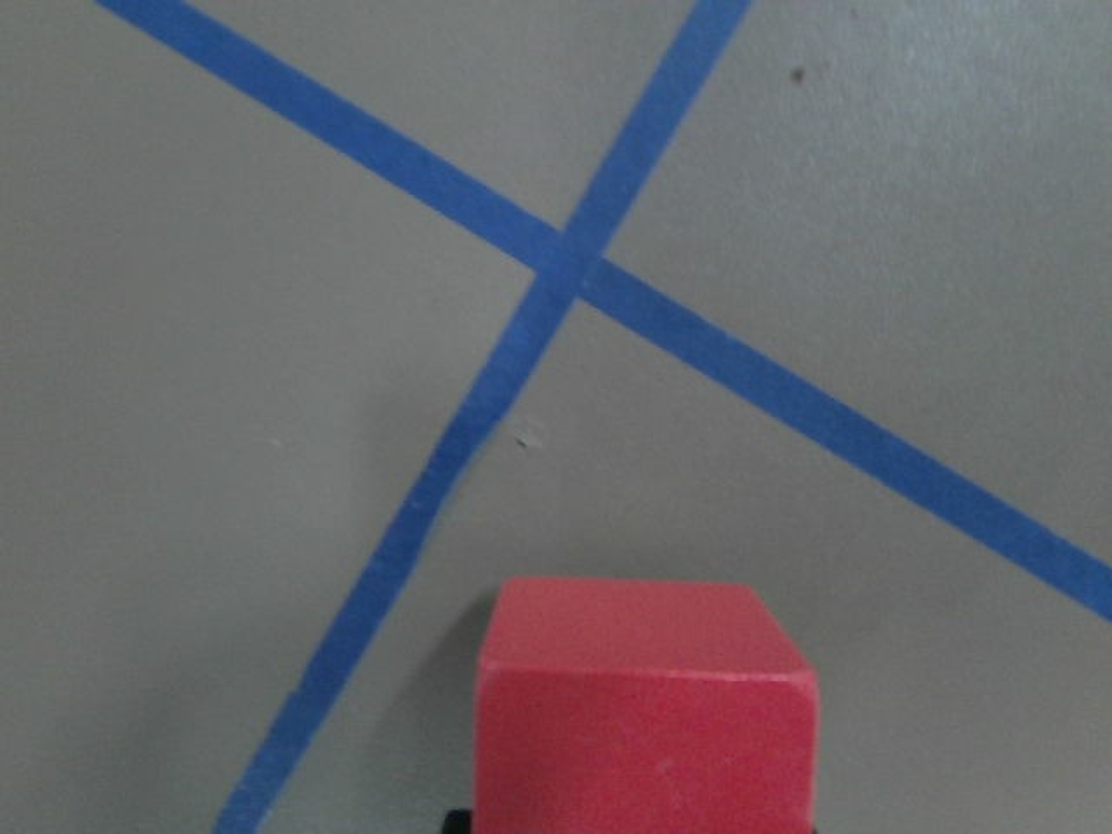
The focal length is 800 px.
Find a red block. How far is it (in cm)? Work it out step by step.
Position in the image: (643, 708)
Edge pixels: (476, 706), (817, 706)
Apparent size = 817 - 476 = 341 px
Actual size: about 4.8 cm
Depth = focal length * actual size / apparent size = 800 * 4.8 / 341 = 11.3 cm
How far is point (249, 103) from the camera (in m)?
0.176
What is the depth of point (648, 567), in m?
0.180
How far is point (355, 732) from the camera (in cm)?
18.7
